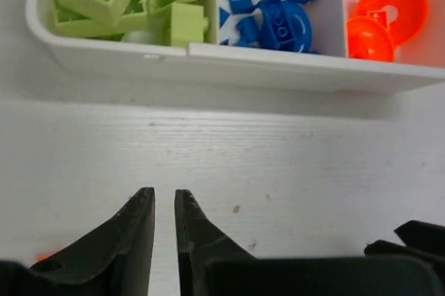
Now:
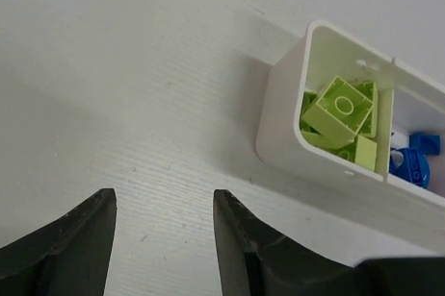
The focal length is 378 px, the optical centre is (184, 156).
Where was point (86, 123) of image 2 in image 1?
out of view
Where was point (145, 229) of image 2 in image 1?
out of view
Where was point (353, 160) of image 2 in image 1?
[172, 37]
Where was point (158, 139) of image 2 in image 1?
out of view
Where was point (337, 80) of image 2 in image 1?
out of view
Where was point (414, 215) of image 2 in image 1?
[292, 83]
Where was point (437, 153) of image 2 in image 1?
out of view
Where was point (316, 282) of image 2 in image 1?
on the gripper
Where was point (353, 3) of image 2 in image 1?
out of view
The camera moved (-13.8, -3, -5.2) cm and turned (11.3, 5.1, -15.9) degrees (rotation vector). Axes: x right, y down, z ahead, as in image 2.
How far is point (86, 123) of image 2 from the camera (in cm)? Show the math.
Match in image 1: out of view, so can't triangulate
Depth by eye: about 24.2 cm
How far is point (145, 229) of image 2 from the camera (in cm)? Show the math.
Match in image 1: out of view, so can't triangulate
Depth by eye: about 24.2 cm
